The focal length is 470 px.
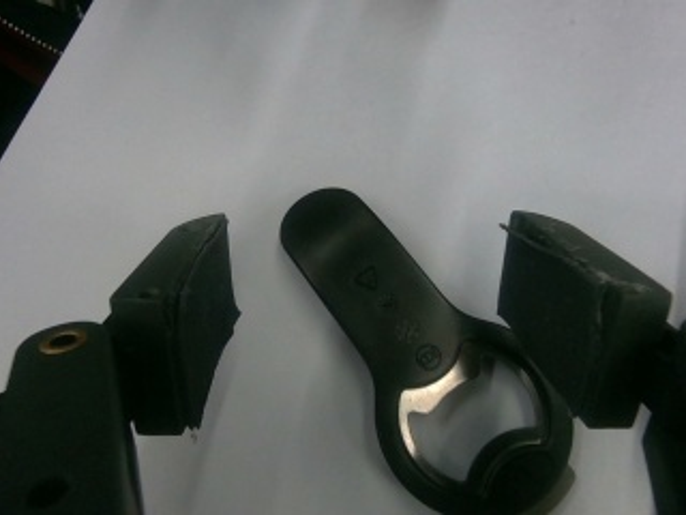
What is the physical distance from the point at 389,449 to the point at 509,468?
0.090ft

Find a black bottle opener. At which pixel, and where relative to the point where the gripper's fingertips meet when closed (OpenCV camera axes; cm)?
(384,290), offset (0.4, 0.2, 0.9)

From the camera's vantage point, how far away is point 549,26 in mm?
158

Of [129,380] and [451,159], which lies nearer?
[129,380]

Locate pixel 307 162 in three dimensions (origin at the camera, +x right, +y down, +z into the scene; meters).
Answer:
(-0.011, -0.031, 0.150)

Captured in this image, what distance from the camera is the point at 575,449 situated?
112 millimetres

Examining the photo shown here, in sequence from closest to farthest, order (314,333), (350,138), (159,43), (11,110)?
(314,333)
(350,138)
(159,43)
(11,110)

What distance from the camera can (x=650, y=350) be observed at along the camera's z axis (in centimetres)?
7.2

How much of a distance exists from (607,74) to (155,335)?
154 mm

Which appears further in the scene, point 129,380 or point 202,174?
point 202,174

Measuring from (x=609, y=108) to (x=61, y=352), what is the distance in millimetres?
157

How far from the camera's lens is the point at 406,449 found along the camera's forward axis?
0.364 ft

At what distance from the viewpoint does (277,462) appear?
0.120 meters

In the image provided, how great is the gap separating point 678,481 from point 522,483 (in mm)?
48

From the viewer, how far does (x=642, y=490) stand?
10.7 cm

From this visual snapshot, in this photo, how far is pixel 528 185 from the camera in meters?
0.138

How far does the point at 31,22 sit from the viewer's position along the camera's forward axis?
22.9cm

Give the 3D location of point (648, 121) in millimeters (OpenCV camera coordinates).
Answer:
(92, -41, 140)
